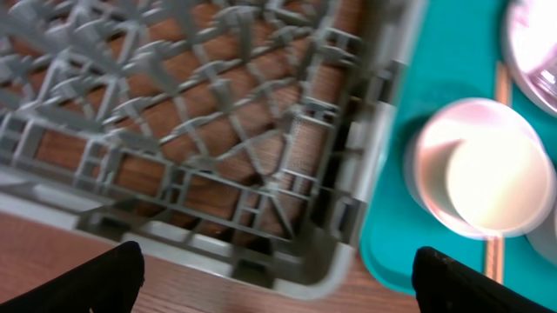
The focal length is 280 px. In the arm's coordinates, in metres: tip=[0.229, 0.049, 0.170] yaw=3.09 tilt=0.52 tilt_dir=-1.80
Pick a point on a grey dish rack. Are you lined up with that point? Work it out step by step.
Grey dish rack: pixel (294, 262)
Where the gripper would land: (259, 203)
Gap right in the picture ≈ 0.026 m
Gap up in the picture ≈ -0.039 m
Picture right, in the arm's axes = (cos(yaw), sin(yaw)) = (cos(3.09), sin(3.09)) = (-0.999, 0.052)
Picture up, in the arm's axes = (-sin(yaw), cos(yaw)) = (-0.052, -0.999)
Move = gap right × picture right + gap up × picture up = 0.026 × (-0.999, 0.052) + (-0.039) × (-0.052, -0.999) = (-0.024, 0.040) m
New position = tip + move = (0.229, 0.049) + (-0.024, 0.040) = (0.205, 0.089) m
Distance to move = √((-0.024)² + 0.040²) = 0.047 m
Lined up (within 0.02 m)? 0.047 ≥ 0.02, so no
